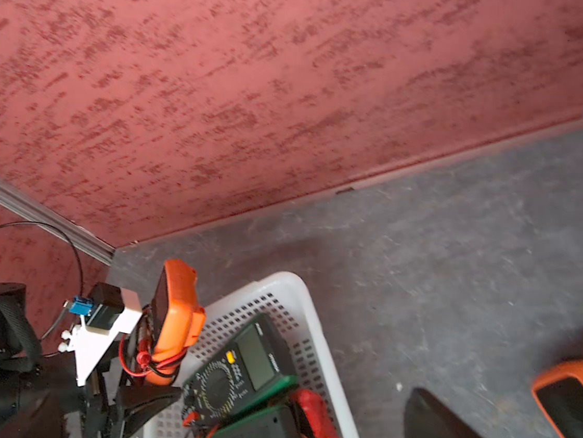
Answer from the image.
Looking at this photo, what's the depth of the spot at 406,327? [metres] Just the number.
0.470

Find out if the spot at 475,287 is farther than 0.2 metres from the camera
yep

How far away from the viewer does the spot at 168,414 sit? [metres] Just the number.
0.459

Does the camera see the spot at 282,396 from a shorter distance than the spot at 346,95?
yep

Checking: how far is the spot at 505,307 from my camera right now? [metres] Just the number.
0.440

